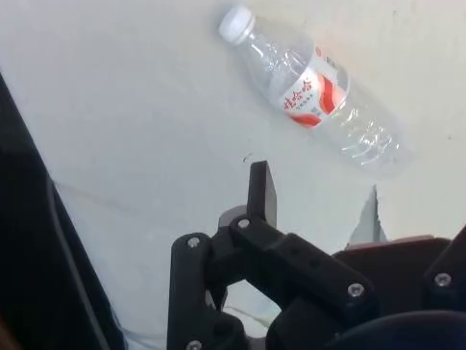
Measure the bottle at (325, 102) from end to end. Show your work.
Physical span ≈ 22.4 cm
Opposite edges: (225, 14), (400, 168)
Apparent span = √((400 − 225)² + (168 − 14)²) = 233 px
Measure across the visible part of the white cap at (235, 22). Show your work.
Physical span ≈ 2.6 cm
Opposite edges: (225, 16), (249, 32)
Apparent span = √((249 − 225)² + (32 − 16)²) = 29 px
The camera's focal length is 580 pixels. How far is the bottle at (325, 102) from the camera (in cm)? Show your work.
Distance = focal length × physical span / apparent span = 580 × 22.4 / 233 = 55.8 cm
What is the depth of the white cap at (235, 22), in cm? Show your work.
Distance = focal length × physical span / apparent span = 580 × 2.6 / 29 = 52.0 cm
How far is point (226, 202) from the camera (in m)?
0.710
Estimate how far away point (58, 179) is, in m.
0.685
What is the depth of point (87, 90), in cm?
59.9
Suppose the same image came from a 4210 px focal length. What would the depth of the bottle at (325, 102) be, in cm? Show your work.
Distance = focal length × physical span / apparent span = 4210 × 22.4 / 233 = 404.7 cm
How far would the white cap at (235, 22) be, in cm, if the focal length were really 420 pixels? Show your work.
Distance = focal length × physical span / apparent span = 420 × 2.6 / 29 = 37.7 cm
